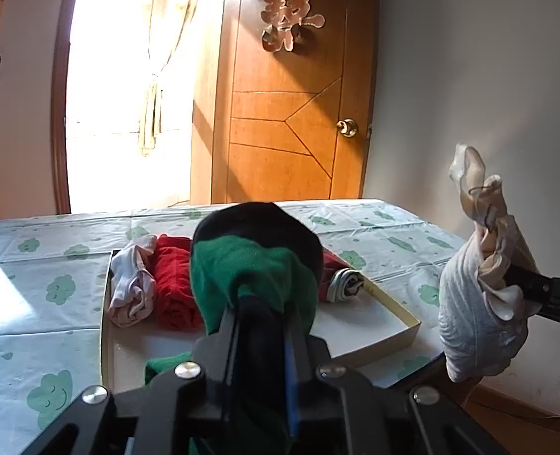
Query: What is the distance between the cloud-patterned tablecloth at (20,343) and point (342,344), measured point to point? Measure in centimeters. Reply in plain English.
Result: roughly 34.0 centimetres
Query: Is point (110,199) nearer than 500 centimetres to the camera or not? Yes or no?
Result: yes
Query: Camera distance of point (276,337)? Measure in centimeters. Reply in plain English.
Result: 10.1 centimetres, roughly.
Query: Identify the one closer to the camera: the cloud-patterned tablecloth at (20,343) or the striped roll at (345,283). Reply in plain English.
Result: Looks like the cloud-patterned tablecloth.
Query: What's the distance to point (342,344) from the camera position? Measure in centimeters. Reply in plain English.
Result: Looks like 29.7 centimetres.
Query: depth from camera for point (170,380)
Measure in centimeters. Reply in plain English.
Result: 7.0 centimetres, roughly.
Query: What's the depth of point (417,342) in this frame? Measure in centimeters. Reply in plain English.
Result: Its depth is about 30.4 centimetres.
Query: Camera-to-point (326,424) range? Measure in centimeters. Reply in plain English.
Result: Point (326,424) sits about 6.2 centimetres away.
